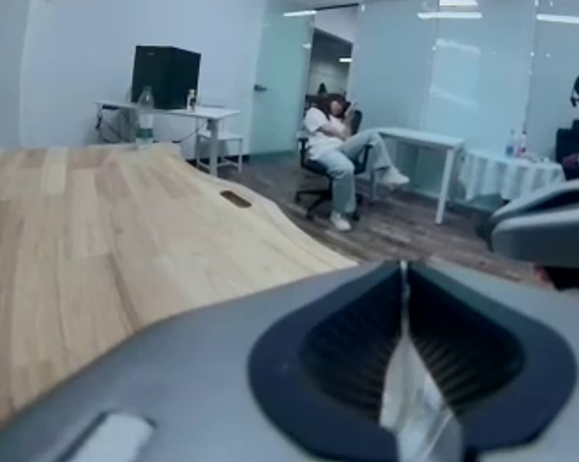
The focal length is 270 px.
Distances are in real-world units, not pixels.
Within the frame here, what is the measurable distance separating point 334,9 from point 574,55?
3344 mm

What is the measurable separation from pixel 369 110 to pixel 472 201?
1.729 m

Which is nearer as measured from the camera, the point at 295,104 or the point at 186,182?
the point at 186,182

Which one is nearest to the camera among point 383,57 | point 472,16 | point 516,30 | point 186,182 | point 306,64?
point 186,182

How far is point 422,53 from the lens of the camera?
88.96 inches

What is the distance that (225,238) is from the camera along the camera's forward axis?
51.0 cm

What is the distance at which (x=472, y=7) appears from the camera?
1.641 meters

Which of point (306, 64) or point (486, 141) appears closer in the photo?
point (486, 141)

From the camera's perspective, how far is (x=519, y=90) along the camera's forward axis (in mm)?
1635

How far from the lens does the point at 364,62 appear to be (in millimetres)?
2875

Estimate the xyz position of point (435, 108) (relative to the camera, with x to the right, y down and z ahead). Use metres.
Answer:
(1.543, -1.299, 2.385)

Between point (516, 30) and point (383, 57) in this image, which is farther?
point (383, 57)

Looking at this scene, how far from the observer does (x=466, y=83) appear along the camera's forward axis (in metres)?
2.015

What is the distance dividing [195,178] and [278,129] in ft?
10.675

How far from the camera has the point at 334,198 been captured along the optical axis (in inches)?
85.38

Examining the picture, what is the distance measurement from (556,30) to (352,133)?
2415mm

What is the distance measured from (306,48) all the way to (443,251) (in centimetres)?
347.0

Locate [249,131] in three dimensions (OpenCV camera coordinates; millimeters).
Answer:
(-583, -1278, 3550)

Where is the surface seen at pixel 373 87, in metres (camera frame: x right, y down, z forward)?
(0.964, -1.777, 2.892)

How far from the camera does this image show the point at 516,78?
1613 mm

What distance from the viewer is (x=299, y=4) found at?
306.4 cm

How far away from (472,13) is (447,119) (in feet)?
4.171

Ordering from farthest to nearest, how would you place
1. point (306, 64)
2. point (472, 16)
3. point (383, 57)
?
point (306, 64) > point (383, 57) > point (472, 16)
